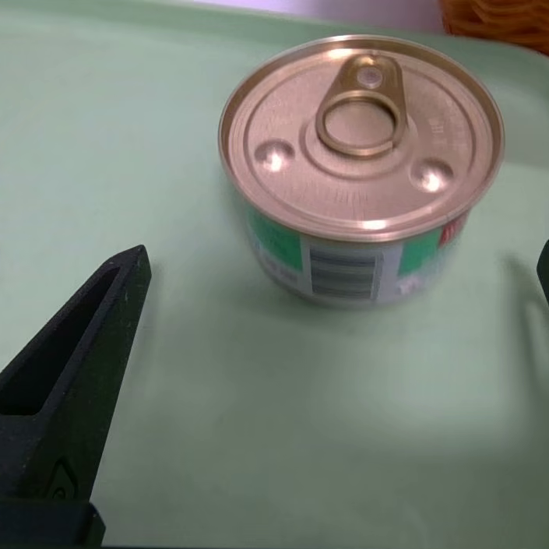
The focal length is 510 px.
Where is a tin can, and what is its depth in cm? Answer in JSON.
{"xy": [360, 142], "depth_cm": 11.9}
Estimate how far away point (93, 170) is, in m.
0.182
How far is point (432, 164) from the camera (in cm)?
11.6
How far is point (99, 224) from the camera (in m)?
0.169
